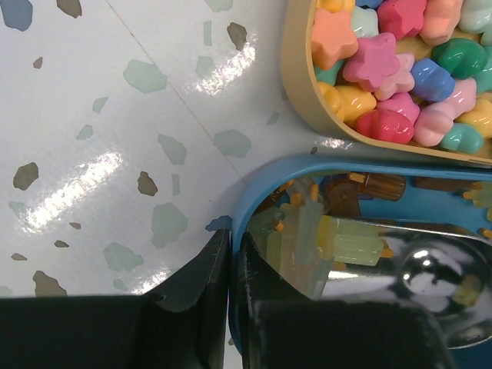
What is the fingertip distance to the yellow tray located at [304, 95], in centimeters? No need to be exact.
Around 7 centimeters.
